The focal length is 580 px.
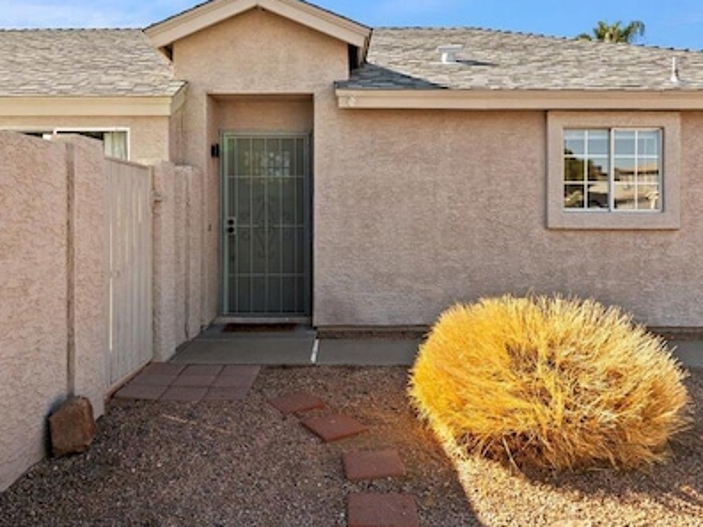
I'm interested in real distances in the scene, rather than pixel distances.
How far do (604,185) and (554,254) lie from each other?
4.18ft

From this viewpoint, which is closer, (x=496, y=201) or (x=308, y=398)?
(x=308, y=398)

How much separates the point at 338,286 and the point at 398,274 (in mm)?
918

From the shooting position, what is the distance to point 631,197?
8.75 m

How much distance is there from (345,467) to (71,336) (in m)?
2.43

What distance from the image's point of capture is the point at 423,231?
867 cm

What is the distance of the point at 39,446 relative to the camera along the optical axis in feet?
14.3

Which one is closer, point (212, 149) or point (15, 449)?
point (15, 449)

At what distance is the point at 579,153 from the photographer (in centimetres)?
866

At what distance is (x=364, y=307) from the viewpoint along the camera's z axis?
8.76 meters

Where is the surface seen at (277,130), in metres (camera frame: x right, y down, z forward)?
(-1.22, -2.21, 9.49)

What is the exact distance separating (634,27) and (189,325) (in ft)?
96.3

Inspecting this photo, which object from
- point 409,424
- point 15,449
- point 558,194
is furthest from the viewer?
point 558,194

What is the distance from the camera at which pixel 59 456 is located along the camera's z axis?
445 centimetres

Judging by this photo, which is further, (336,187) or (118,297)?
(336,187)

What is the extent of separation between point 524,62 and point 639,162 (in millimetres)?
2608

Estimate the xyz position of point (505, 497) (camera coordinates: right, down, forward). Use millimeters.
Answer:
(1015, 1543, 4003)

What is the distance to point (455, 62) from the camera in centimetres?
986

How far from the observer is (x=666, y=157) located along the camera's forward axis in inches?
338

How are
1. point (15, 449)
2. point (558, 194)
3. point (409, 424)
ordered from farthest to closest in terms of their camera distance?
1. point (558, 194)
2. point (409, 424)
3. point (15, 449)

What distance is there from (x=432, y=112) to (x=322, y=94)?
5.44 feet

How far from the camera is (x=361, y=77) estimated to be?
29.4 ft

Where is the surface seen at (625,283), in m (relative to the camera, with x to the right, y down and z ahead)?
(4.06, 0.27, 8.79)
